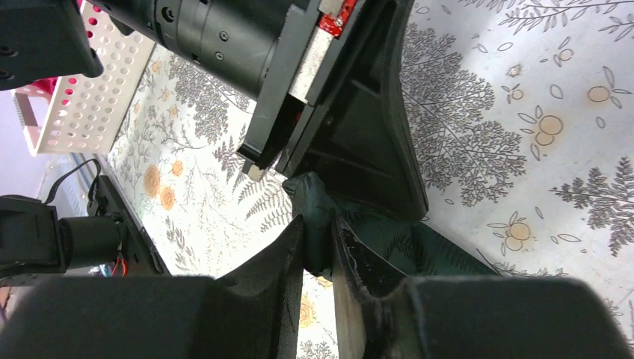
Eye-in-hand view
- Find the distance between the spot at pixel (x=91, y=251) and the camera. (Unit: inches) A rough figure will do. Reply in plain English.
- I'd estimate 15 inches.
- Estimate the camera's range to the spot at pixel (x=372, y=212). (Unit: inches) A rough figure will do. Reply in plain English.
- 7 inches, roughly.
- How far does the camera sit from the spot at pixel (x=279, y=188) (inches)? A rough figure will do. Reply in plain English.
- The camera is 11 inches from the spot at pixel (x=279, y=188).
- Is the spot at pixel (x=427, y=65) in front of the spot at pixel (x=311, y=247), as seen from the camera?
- No
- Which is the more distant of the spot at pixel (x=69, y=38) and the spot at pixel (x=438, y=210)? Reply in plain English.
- I'd go with the spot at pixel (x=438, y=210).
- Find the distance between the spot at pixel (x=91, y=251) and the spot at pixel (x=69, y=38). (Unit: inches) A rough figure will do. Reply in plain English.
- Looks like 13 inches.
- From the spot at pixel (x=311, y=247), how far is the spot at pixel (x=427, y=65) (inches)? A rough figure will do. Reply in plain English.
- Around 6 inches.
